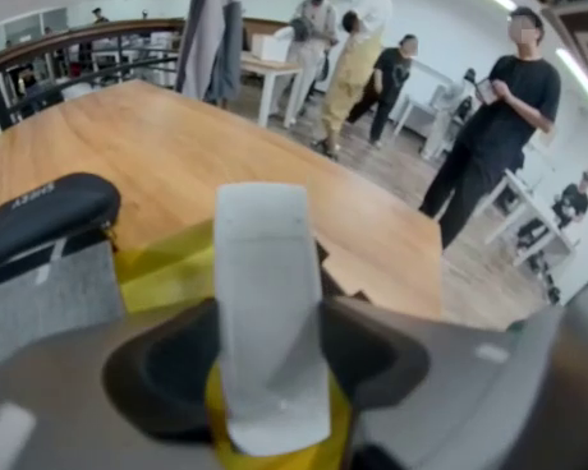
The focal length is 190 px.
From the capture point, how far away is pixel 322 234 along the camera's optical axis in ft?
0.767

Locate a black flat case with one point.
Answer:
(21, 309)

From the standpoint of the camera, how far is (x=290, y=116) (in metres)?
1.875

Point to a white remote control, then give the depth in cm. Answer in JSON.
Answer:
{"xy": [265, 312], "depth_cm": 9.8}

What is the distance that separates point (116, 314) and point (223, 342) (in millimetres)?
61

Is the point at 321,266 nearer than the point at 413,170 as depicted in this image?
Yes

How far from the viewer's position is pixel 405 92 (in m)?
2.813

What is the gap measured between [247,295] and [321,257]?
7.4 centimetres

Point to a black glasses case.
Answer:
(49, 212)

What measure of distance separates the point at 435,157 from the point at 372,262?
3521mm

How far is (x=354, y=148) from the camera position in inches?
78.41

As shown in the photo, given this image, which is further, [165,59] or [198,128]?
[165,59]

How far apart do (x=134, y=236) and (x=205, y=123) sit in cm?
27.5

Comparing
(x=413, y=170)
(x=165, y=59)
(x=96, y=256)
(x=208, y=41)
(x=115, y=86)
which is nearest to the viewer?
(x=96, y=256)

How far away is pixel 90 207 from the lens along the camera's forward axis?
116 mm

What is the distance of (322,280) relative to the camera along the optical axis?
0.161m

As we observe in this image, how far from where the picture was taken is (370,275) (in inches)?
8.59

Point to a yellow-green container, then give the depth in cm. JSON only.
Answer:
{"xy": [159, 267], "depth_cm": 14.9}

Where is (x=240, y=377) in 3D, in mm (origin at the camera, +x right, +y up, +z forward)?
(-25, -76, 90)

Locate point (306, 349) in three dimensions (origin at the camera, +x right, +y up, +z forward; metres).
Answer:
(0.008, -0.062, 0.101)

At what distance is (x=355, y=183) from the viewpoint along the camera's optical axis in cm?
31.9
